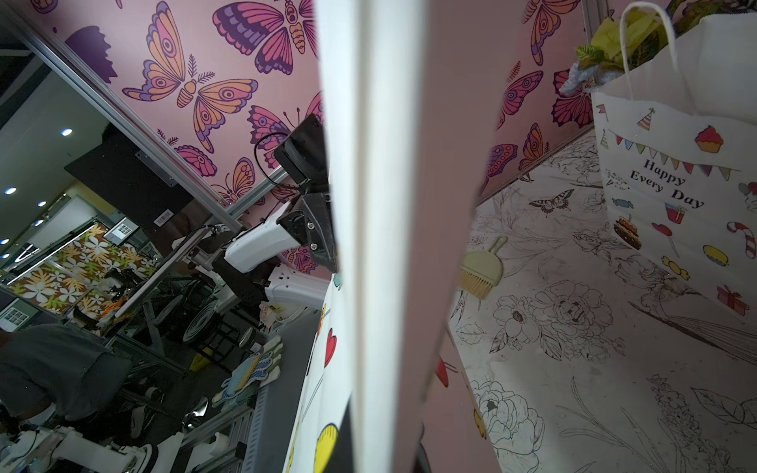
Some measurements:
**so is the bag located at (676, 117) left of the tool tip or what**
no

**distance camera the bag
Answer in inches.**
About 10.7 in.

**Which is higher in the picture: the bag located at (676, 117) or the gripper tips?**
The bag located at (676, 117).

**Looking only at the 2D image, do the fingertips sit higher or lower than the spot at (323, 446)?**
Higher.

